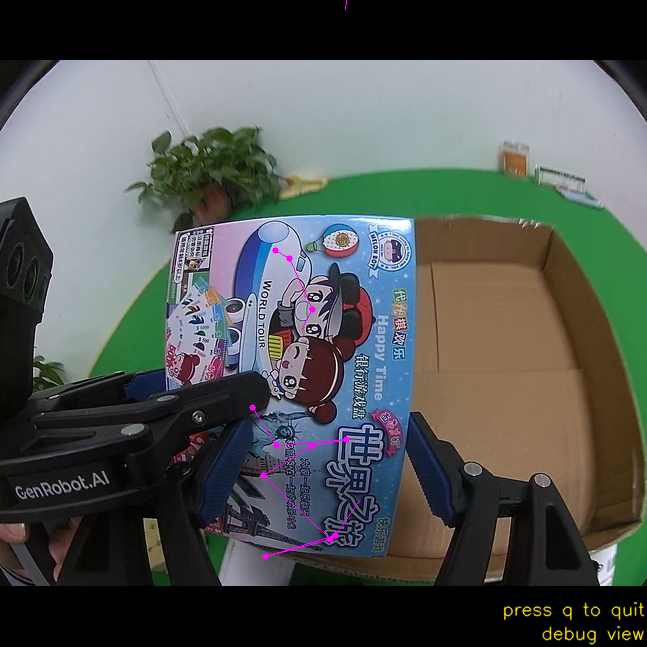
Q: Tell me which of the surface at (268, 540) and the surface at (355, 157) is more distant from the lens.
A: surface at (355, 157)
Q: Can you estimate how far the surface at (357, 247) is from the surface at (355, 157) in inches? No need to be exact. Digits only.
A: 27
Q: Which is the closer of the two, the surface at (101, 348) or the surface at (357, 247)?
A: surface at (357, 247)
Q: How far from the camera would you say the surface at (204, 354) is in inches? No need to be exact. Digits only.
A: 5
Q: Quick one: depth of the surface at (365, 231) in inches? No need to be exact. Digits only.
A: 4
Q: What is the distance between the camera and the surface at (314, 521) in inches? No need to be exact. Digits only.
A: 4
